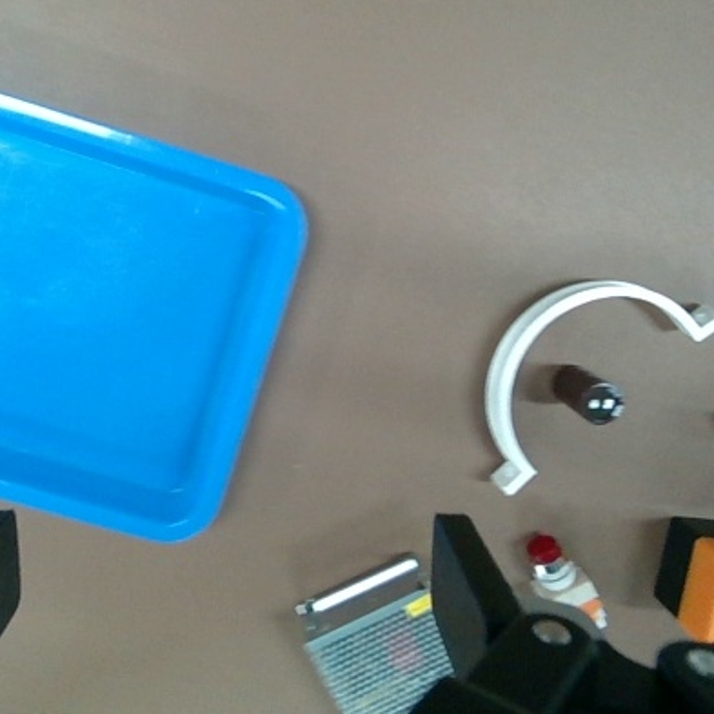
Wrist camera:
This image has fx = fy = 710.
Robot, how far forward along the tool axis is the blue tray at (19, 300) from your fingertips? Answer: 32.8 cm from the fingertips.
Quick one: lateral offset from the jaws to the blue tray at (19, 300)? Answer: 16.4 cm left to line up with the blue tray at (19, 300).
